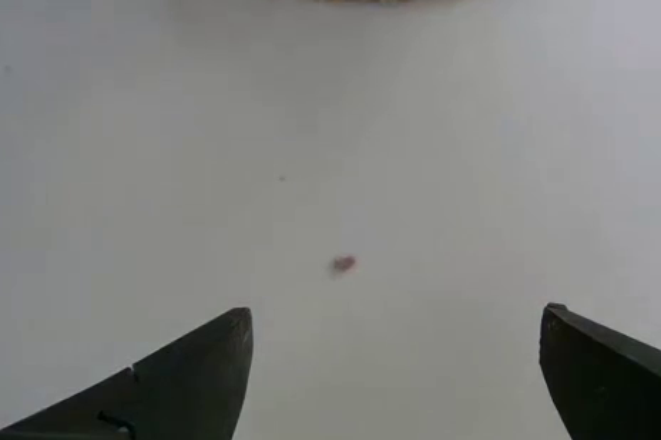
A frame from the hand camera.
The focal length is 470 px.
Can you tell me the distance from the gripper's fingers to the tiny reddish crumb at [344, 262]?
0.112 m

